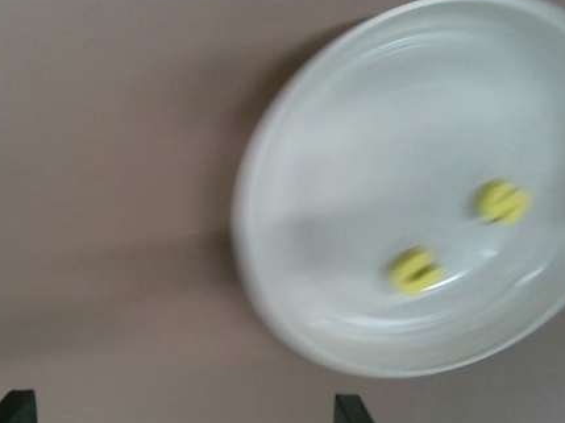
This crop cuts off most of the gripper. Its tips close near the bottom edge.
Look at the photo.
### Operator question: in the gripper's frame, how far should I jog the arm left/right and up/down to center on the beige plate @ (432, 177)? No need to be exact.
right 12 centimetres; up 7 centimetres

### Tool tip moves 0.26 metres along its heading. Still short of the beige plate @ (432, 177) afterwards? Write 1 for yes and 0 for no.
0

